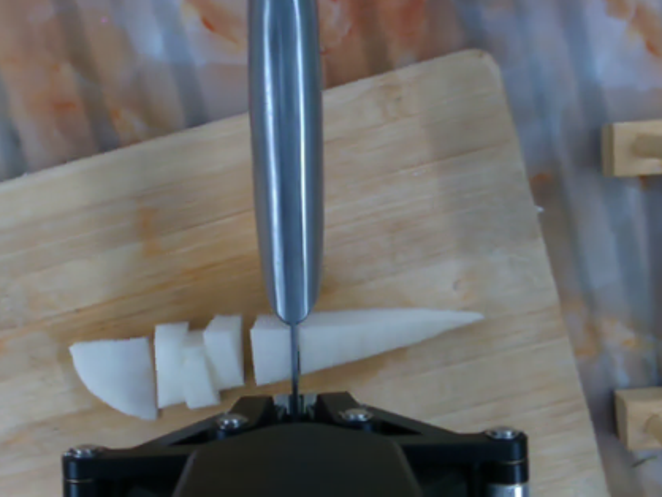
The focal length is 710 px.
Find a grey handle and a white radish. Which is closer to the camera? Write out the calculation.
Grey handle: pixel (285, 75), depth ≈ 16.3 cm
White radish: pixel (113, 364), depth ≈ 29.3 cm
Comparison: 16.3 < 29.3
Answer: grey handle
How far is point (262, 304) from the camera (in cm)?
29.5
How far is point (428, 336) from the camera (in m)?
0.291
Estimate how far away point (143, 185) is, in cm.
29.2
